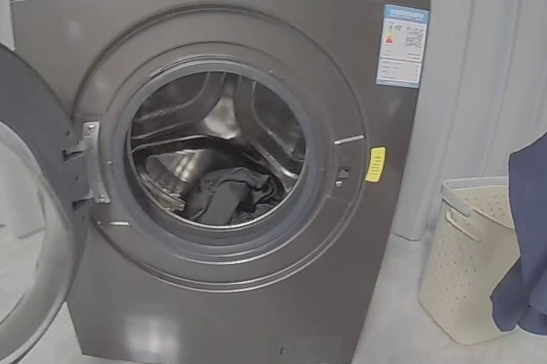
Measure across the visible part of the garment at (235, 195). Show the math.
Real size ≈ 20.6 cm
Edges: (186, 202), (278, 189)
Size in pixels = sqrt((278 - 186)^2 + (202 - 189)^2) = 93 px
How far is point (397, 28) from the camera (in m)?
0.439
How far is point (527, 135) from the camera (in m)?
1.048
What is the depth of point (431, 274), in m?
0.865
